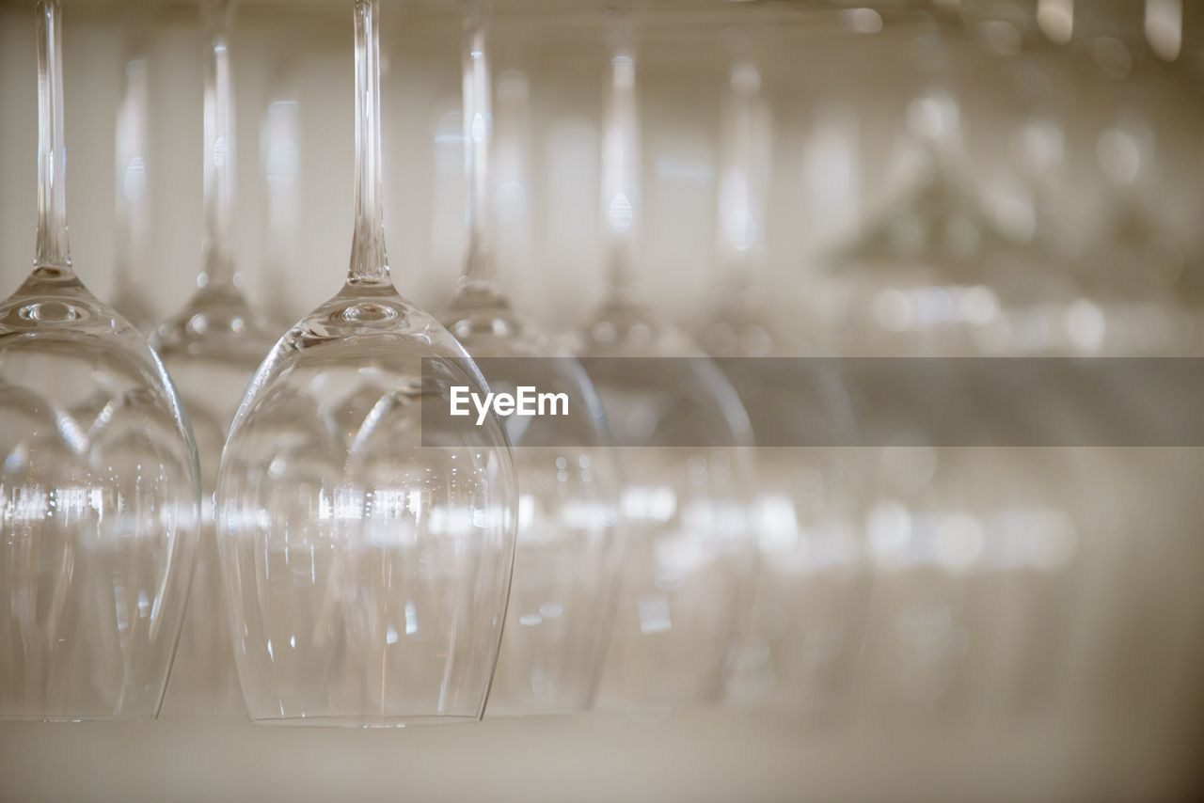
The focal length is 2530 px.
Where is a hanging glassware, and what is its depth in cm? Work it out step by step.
Position in the image: (667, 463)
Opposite edges: (619, 24), (691, 699)
Span in pixels = sqrt((691 - 619)^2 + (699 - 24)^2) = 679 px
True span: about 20.7 cm
Depth = focal length * true span / span in pixels = 2530 * 20.7 / 679 = 77.1 cm
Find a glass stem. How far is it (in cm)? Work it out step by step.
Position in the image: (622, 165)
Opposite edges: (619, 297), (622, 23)
Span in pixels = sqrt((622 - 619)^2 + (297 - 23)^2) = 274 px
True span: about 8.2 cm
Depth = focal length * true span / span in pixels = 2530 * 8.2 / 274 = 75.7 cm
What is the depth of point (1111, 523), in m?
0.99
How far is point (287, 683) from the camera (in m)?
0.56
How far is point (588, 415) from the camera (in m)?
0.67
